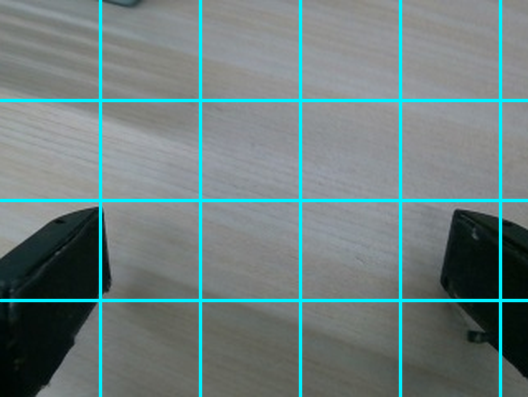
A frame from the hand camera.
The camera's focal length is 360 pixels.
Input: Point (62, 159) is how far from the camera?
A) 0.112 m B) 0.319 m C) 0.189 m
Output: A)
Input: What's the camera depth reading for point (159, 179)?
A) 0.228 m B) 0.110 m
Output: B)
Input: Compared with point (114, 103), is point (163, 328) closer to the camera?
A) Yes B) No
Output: A)
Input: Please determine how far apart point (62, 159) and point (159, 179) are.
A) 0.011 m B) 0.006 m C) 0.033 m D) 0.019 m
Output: C)
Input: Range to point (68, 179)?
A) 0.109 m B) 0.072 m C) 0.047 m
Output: A)
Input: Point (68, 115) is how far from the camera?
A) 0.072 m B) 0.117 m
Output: B)
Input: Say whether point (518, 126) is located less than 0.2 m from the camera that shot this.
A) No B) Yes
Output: B)
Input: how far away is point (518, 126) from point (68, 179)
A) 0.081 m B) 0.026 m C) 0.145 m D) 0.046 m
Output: C)
